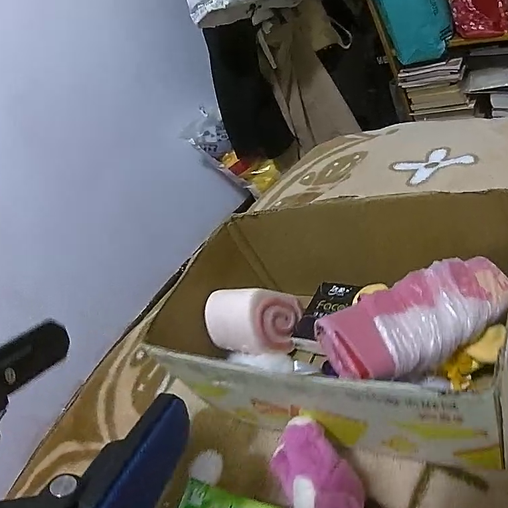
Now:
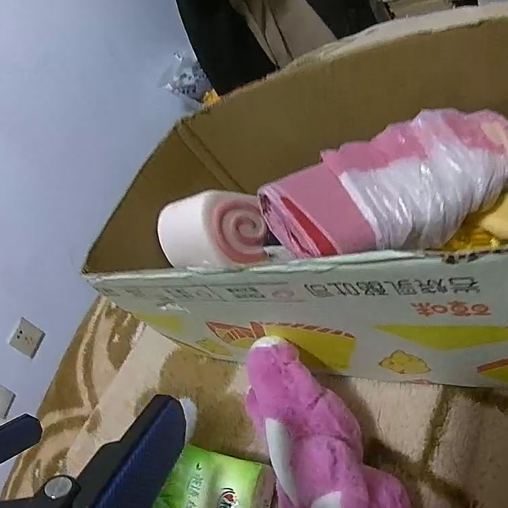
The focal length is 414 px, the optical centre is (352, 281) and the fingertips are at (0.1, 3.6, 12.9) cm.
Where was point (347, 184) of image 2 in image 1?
[379, 325]
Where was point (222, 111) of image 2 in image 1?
[268, 219]
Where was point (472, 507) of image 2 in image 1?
out of view
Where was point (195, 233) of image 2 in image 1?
[240, 322]
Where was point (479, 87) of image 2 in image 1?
[479, 239]
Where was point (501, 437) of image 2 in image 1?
[465, 503]
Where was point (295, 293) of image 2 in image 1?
[335, 396]
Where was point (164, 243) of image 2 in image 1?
[209, 324]
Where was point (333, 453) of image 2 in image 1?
[348, 503]
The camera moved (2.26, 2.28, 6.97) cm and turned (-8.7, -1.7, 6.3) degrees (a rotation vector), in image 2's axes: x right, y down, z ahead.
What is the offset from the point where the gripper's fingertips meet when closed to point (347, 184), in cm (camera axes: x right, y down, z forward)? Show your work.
Same point in image 1: (379, 325)
Lens distortion: small
Corrected for the turn = (379, 325) rotated by (8.7, 1.7, -6.3) degrees = (392, 258)
Shift in y = 258 - 184 = 74 px
Pixels from centre = 258 - 281 = -23 px
Depth = (focal length · move down - pixels from centre · move ahead) / shift = (414 · 2.28 - (-23) · 6.97) / 74 = (943.92 - (-160.31)) / 74 = 1104.23 / 74 = 14.9 cm
Right of the camera = (x - centre x) · depth / focal length = (347 - 352) · 14.9 / 414 = -0.2 cm
Down from the camera = (y - centre y) · depth / focal length = (184 - 281) · 14.9 / 414 = -3.5 cm
Offset = (right, down, depth) - fingertips = (-0.2, -3.5, 14.9) - (0.1, 3.6, 12.9) = (-0.3, -7.1, 2.0) cm
Between the fingers? no
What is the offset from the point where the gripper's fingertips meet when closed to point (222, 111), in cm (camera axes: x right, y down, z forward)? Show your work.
Same point in image 1: (268, 219)
Lens distortion: too large to triangulate
Depth by eye ≈ 26.2 cm
Right of the camera ≈ -9.1 cm
Down from the camera ≈ -11.9 cm
Offset = (right, down, depth) - fingertips = (-9.1, -11.9, 26.2) - (0.1, 3.6, 12.9) = (-9.2, -15.5, 13.3) cm
Between the fingers? no
